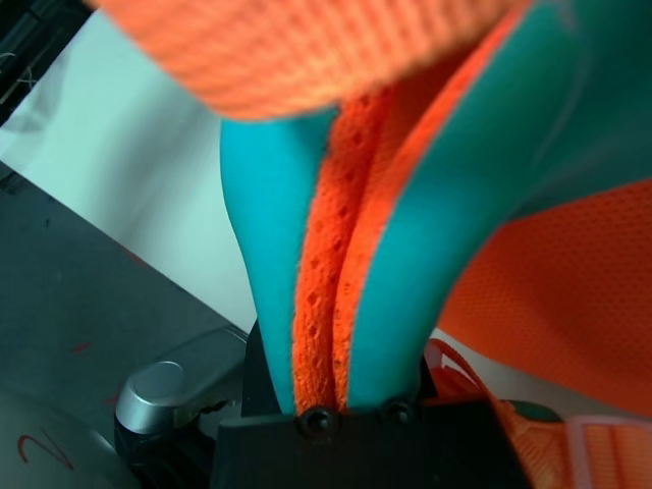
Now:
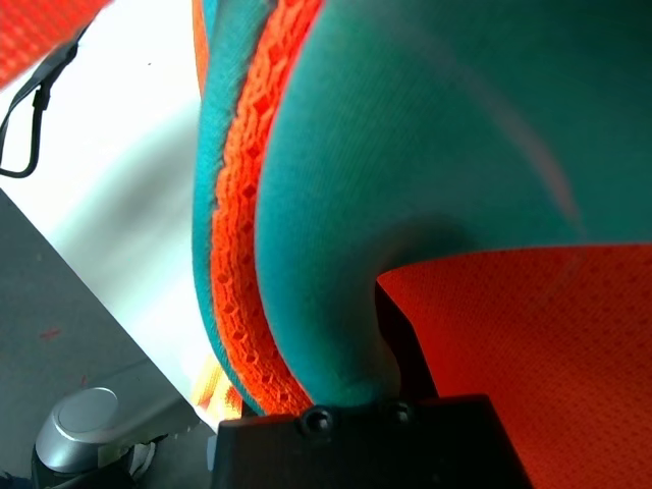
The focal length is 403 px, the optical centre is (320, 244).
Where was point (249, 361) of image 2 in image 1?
moved
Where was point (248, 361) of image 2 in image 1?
moved
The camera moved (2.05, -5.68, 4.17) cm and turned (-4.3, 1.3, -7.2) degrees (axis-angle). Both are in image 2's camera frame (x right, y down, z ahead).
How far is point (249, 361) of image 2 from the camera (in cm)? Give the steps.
Same point in image 1: it moved, so can't triangulate
Depth: about 8.3 cm
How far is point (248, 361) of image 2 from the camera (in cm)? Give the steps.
Same point in image 1: it moved, so can't triangulate
Depth: about 8.3 cm
